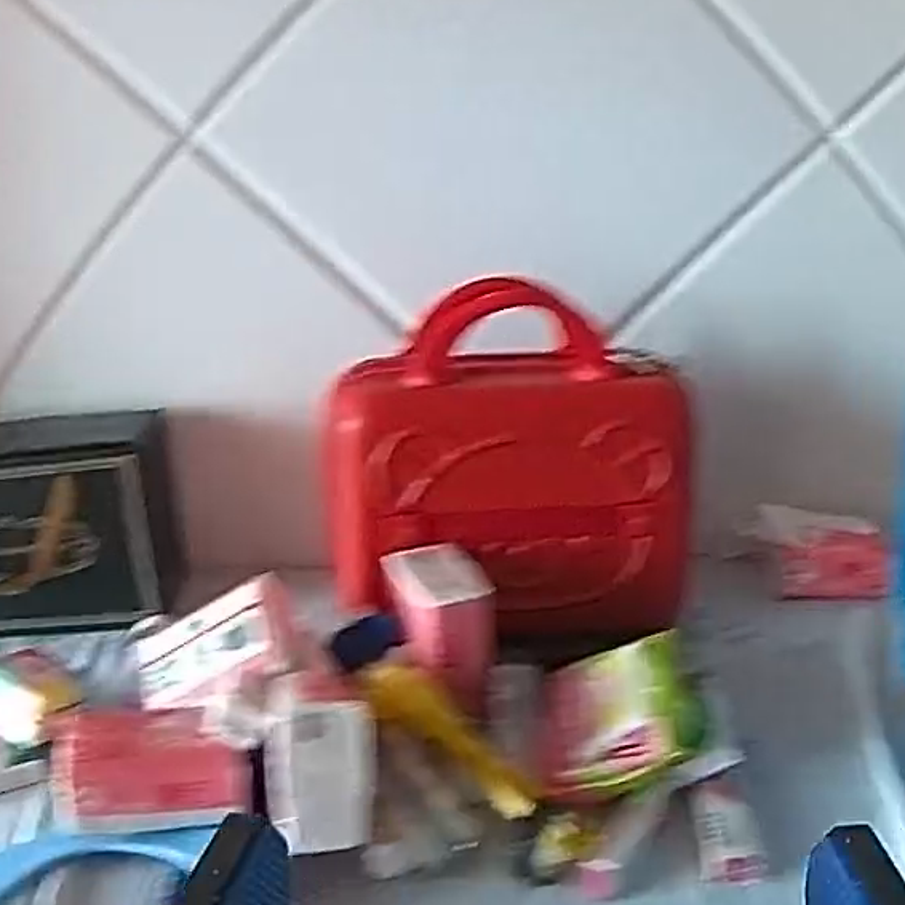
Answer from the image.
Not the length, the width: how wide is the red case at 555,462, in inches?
Close to 11 in.
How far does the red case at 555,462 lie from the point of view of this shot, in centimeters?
74 cm from the camera.
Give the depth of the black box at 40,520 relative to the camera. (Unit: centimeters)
It's roughly 78 cm from the lens.
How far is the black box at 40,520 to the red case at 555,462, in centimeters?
The distance is about 45 cm.
